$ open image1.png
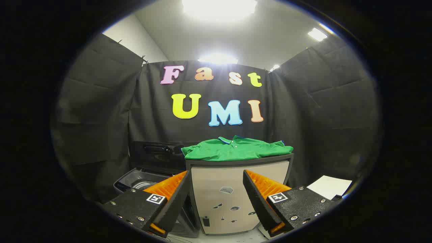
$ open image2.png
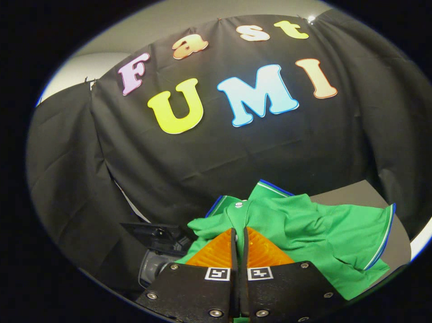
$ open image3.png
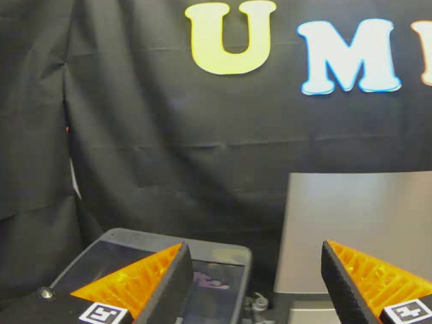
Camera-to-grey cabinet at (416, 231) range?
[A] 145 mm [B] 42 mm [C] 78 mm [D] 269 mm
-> D
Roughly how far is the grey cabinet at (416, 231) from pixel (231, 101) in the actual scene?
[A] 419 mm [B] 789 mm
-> B
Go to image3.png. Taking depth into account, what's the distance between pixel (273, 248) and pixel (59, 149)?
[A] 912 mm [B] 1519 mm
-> A
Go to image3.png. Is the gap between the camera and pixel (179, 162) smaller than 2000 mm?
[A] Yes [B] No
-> A
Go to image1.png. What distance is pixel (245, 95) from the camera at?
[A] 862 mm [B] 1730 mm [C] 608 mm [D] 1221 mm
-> D
